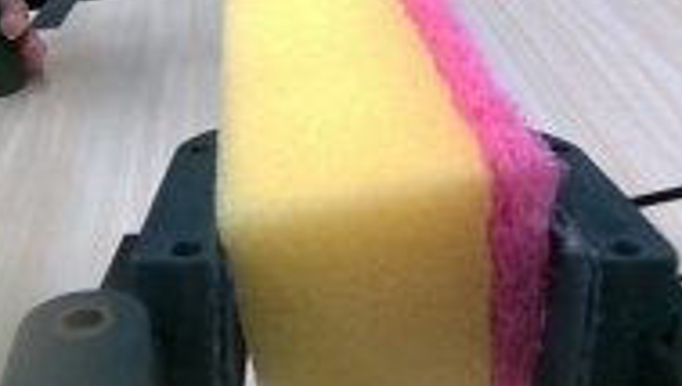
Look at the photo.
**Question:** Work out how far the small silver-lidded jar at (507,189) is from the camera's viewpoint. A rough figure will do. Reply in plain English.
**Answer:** I don't see the small silver-lidded jar anywhere in the frame.

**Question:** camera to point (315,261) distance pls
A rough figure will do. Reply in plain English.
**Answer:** I'd estimate 6 centimeters.

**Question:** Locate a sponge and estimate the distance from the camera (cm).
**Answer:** (380,254), 6 centimeters

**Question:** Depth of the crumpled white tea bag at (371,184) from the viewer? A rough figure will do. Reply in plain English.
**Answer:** I can't spot any crumpled white tea bag.

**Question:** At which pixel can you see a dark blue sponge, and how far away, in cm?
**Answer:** I don't see any dark blue sponge in this image.

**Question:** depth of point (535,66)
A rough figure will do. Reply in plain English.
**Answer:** Close to 36 centimeters.

